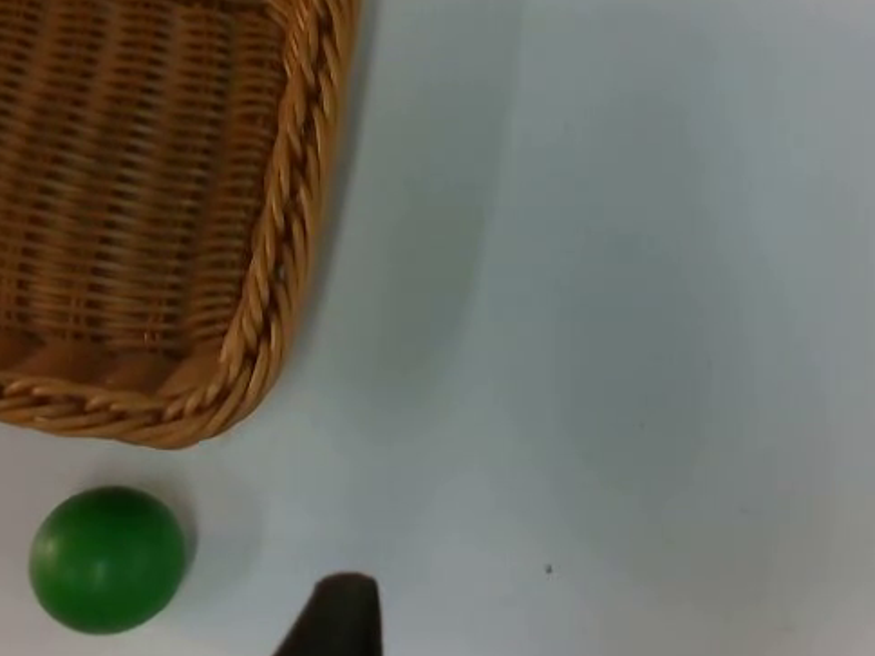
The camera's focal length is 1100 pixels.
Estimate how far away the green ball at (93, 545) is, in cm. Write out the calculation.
Actual span: about 4.4 cm
Edges: (56, 507), (160, 612)
Span in pixels = sqrt((160 - 56)^2 + (612 - 507)^2) = 148 px
Depth = focal length * actual span / span in pixels = 1100 * 4.4 / 148 = 32.7 cm
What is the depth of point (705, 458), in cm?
35.1
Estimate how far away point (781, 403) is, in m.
0.354
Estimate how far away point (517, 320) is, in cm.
36.6
